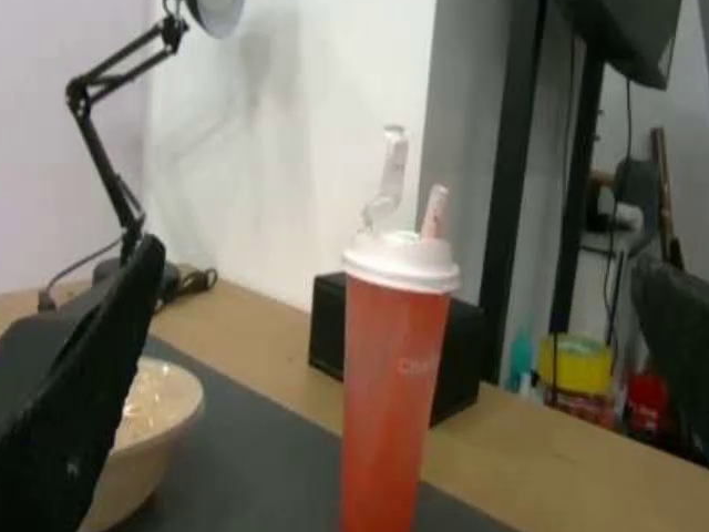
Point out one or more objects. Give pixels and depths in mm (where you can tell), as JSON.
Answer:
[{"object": "beige plastic bowl", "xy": [146, 428]}, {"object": "cup", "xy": [396, 379], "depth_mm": 384}]

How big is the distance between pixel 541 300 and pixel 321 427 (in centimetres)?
79.2

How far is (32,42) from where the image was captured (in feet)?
3.513

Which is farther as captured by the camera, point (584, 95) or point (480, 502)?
point (584, 95)

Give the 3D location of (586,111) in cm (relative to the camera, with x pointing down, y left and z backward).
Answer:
(-26.1, -52.3, -121.1)

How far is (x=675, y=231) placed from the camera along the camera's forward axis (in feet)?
7.631

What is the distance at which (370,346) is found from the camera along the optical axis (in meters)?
0.387

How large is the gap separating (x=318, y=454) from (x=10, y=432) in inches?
19.54

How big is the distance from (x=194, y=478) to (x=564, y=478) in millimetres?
379

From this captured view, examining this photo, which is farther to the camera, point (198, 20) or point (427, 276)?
point (198, 20)

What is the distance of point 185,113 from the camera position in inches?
44.21

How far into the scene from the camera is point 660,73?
1170mm

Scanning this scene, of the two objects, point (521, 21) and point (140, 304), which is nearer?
point (140, 304)

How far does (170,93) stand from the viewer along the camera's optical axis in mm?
1147

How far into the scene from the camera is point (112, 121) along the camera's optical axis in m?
1.165

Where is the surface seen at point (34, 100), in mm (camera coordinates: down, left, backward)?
(-251, 647, -1092)

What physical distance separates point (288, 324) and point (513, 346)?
442mm

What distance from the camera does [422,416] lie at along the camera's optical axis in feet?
1.311
